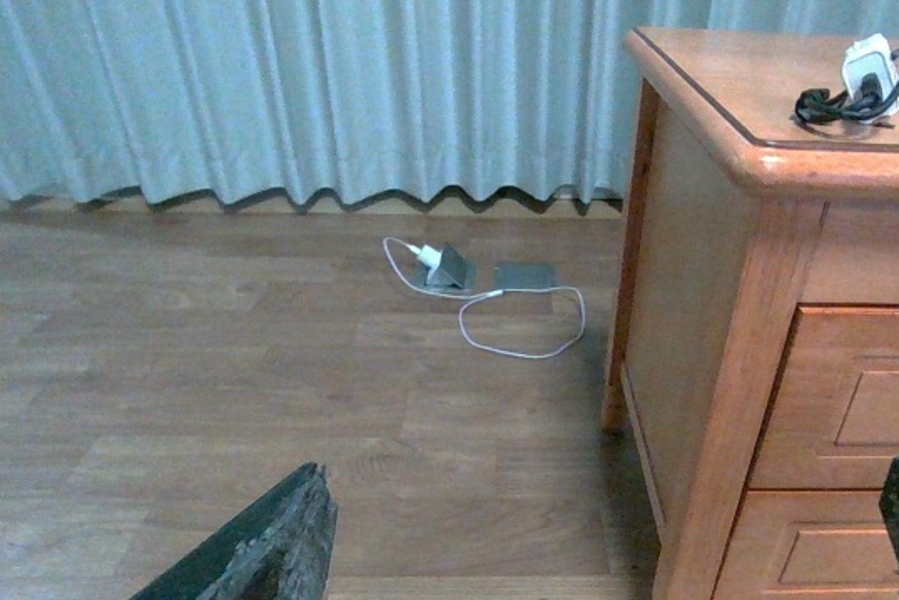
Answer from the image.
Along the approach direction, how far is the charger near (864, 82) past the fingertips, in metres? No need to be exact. 0.30m
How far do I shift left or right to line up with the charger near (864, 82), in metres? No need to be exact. right by 0.17m
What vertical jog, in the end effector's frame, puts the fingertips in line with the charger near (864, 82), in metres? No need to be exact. up by 0.02m
